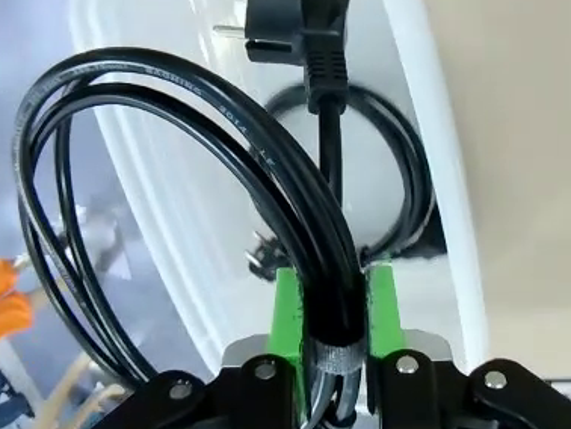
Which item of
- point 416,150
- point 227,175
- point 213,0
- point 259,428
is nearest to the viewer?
point 259,428

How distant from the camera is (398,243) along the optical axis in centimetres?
37.8

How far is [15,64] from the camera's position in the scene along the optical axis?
1879 mm

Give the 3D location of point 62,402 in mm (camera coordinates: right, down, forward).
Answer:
(-1092, 922, 2423)

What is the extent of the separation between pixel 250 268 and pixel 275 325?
312mm

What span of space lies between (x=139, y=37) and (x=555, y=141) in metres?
0.29

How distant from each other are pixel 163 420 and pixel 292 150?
71 mm

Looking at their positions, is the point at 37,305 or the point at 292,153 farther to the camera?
the point at 37,305

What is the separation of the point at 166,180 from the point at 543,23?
27.5 cm

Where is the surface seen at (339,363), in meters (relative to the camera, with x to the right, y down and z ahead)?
(0.014, 0.041, 0.148)

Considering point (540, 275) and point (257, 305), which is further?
point (257, 305)

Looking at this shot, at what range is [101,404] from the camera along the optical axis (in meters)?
2.62

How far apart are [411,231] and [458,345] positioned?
13.2 centimetres

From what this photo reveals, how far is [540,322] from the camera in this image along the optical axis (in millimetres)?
398

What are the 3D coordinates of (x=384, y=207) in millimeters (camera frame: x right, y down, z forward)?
(74, -5, 404)

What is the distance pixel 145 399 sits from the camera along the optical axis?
0.10 metres

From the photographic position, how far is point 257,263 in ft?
1.41

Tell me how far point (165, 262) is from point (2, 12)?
1.90 meters

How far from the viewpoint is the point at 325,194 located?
13.8cm

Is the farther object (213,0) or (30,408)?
(30,408)

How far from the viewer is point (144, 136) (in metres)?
0.37

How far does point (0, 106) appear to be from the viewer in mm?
2040

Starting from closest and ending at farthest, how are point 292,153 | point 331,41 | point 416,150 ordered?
point 292,153, point 331,41, point 416,150
